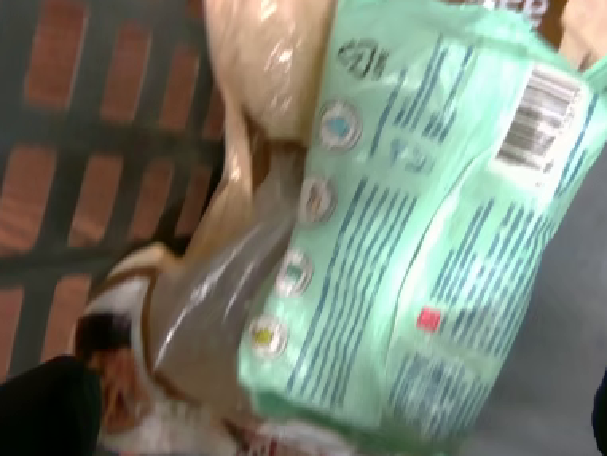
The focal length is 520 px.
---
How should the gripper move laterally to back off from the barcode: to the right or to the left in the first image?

left

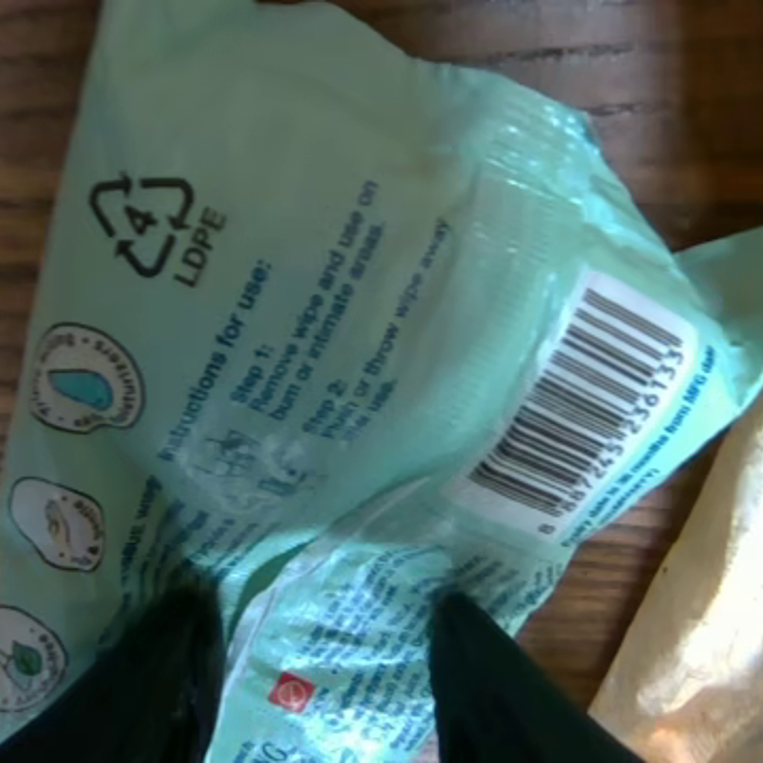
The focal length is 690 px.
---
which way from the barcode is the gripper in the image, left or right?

left

